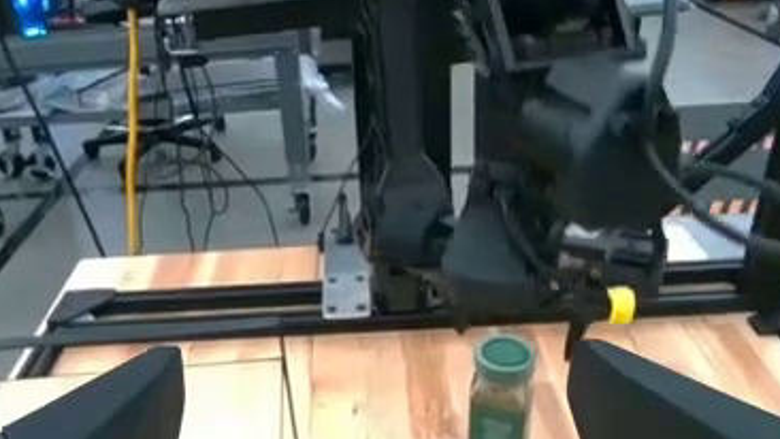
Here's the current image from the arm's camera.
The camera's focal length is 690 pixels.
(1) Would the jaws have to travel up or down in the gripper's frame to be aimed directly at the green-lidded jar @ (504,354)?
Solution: Down.
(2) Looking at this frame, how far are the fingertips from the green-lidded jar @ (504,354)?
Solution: Approximately 42.8 centimetres.
